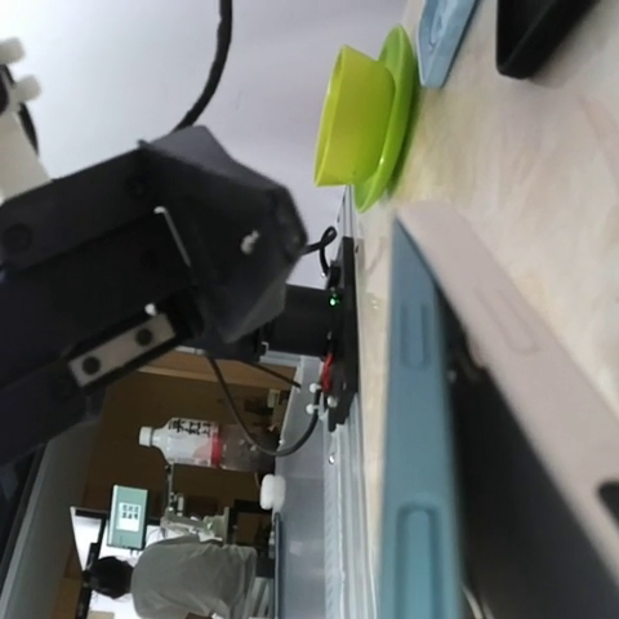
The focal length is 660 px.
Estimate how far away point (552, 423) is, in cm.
7.4
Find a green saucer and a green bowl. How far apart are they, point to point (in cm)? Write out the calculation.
Green saucer: pixel (396, 57), depth ≈ 48.5 cm
Green bowl: pixel (363, 87), depth ≈ 46.0 cm
Gap in the image plane ≈ 4.0 cm
Depth gap = 48.5 − 46.0 = 2.5 cm
Total distance = √(gap in the image plane² + depth gap²) = √(4.0² + 2.5²) = 4.7 cm
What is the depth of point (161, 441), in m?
1.03
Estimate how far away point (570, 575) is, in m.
0.06
